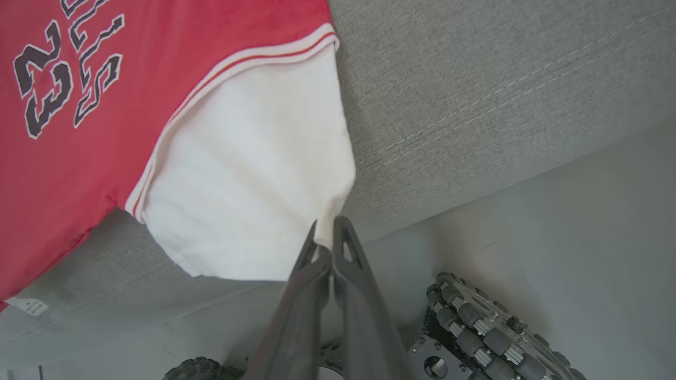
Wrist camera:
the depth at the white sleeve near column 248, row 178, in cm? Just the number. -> 15.6
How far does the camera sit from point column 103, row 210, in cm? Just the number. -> 19.5
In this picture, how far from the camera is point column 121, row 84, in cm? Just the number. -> 19.3
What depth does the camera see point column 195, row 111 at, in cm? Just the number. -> 16.0
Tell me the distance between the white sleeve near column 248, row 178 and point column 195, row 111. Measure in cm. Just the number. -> 4.8
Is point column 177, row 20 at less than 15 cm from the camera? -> no
